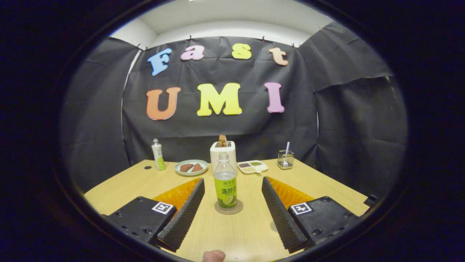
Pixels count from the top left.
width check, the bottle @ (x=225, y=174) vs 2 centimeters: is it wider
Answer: yes
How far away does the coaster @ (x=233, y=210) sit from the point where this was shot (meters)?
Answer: Depth: 0.28 meters.
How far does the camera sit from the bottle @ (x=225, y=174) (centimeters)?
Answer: It's 28 centimeters away.
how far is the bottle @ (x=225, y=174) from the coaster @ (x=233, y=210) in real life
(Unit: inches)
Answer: Looks like 6 inches.
